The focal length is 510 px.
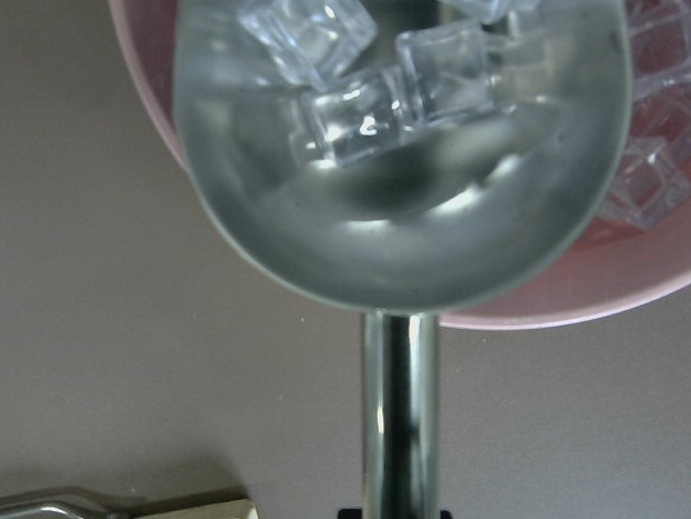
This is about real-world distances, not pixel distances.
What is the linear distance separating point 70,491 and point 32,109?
0.182 metres

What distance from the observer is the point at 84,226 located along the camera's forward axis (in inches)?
9.25

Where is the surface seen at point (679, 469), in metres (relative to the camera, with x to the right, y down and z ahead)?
(0.154, 0.097, 0.234)

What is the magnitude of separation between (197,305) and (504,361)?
0.143m

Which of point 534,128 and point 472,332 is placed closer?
point 534,128

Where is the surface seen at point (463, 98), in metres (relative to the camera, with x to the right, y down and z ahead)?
(0.026, -0.035, 0.113)

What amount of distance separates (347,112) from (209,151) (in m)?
0.032

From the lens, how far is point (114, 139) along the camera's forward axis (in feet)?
0.751

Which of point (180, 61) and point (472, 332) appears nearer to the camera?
point (180, 61)

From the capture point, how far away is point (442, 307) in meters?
0.102

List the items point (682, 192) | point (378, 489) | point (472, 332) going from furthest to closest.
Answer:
point (472, 332), point (682, 192), point (378, 489)

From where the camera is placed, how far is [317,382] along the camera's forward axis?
0.782ft

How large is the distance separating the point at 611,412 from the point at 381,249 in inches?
7.18

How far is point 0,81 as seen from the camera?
22.8 cm

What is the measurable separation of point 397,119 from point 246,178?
36mm

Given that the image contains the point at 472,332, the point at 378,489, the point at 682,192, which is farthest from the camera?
the point at 472,332

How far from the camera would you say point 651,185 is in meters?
0.154

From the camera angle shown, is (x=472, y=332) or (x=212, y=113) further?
(x=472, y=332)

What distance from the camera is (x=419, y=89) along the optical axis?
113 mm

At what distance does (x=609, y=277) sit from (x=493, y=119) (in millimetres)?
62

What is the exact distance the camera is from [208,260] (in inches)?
9.21

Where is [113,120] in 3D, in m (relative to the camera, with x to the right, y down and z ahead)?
(-0.102, -0.061, 0.228)

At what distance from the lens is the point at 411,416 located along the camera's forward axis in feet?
0.318
